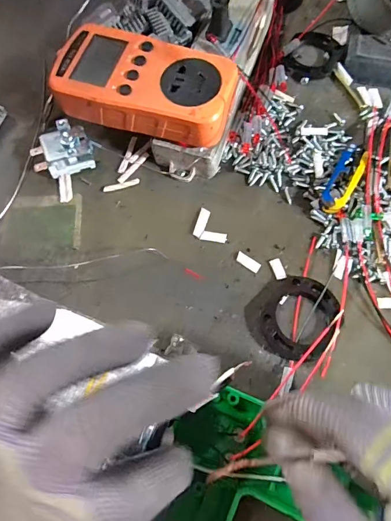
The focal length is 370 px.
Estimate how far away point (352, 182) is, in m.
0.285
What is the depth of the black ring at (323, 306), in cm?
25.9
